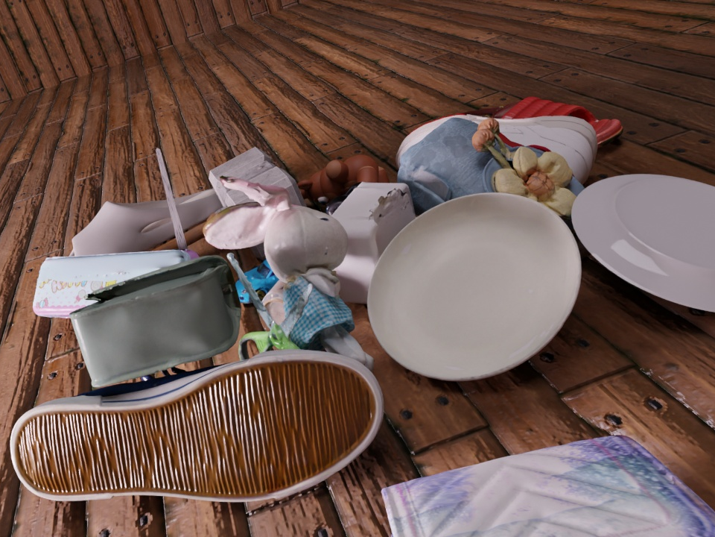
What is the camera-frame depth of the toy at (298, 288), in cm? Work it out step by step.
Edge pixels: (222, 176), (371, 369)
Physical size across the view ~ 21.6 cm
Size in pixels = sqrt((371 - 222)**2 + (369 - 176)**2) = 244 px
Focal length ~ 680 px
Distance = focal length * physical size / size in pixels = 680 * 21.6 / 244 = 60.2 cm
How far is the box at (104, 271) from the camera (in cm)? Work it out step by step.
Edge pixels: (40, 267), (197, 256)
Physical size across the view ~ 18.1 cm
Size in pixels = sqrt((197 - 40)**2 + (267 - 256)**2) = 157 px
Distance = focal length * physical size / size in pixels = 680 * 18.1 / 157 = 78.4 cm
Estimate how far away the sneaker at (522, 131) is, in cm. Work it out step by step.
Edge pixels: (409, 133), (597, 151)
Physical size across the view ~ 22.1 cm
Size in pixels = sqrt((597 - 409)**2 + (151 - 133)**2) = 189 px
Distance = focal length * physical size / size in pixels = 680 * 22.1 / 189 = 79.5 cm
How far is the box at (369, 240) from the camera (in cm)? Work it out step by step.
Edge pixels: (405, 184), (340, 297)
Physical size across the view ~ 13.1 cm
Size in pixels = sqrt((405 - 340)**2 + (297 - 184)**2) = 130 px
Distance = focal length * physical size / size in pixels = 680 * 13.1 / 130 = 68.5 cm
